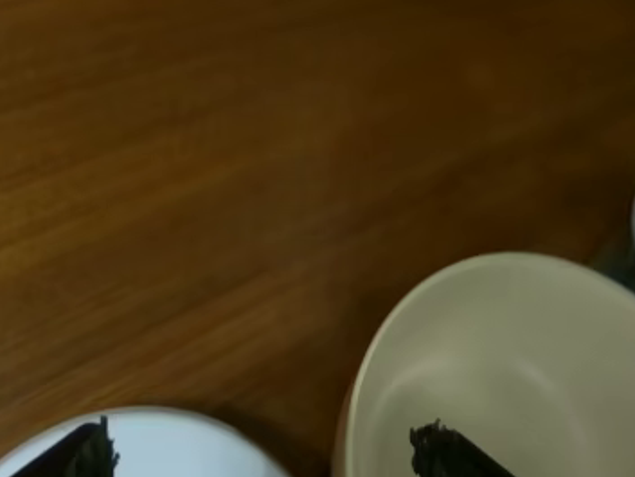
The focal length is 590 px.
[INFO] the spot at pixel 614,94 depth estimate (cm): 41
[INFO] foreground pick, the spot at pixel 65,310 vs the spot at pixel 540,362: spot at pixel 65,310
[INFO] the spot at pixel 535,288 depth estimate (cm): 26
[INFO] sensor-to-spot at pixel 103,71 distance (cm): 31
[INFO] the spot at pixel 234,159 range from camera (cm): 30
[INFO] the spot at pixel 207,195 camera range (cm): 29
[INFO] the spot at pixel 207,195 to the spot at pixel 234,159 dist (cm): 3
[INFO] the spot at pixel 535,288 → the spot at pixel 614,94 length (cm): 22
